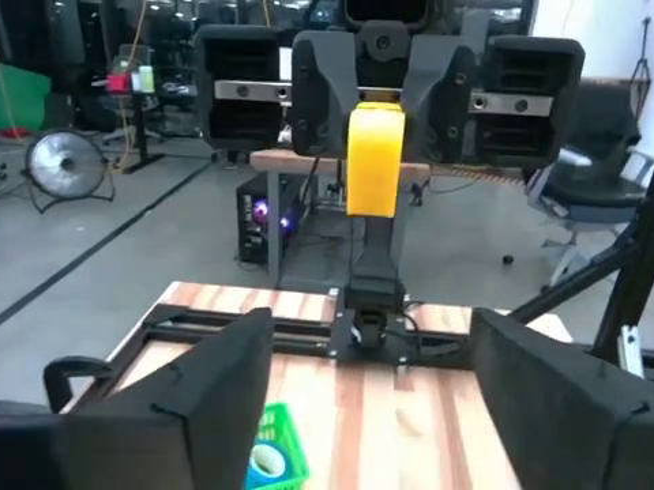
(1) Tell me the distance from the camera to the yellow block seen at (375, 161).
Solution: approx. 14.4 centimeters
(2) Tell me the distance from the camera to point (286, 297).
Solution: approx. 85.9 centimeters
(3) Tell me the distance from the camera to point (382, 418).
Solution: approx. 59.5 centimeters
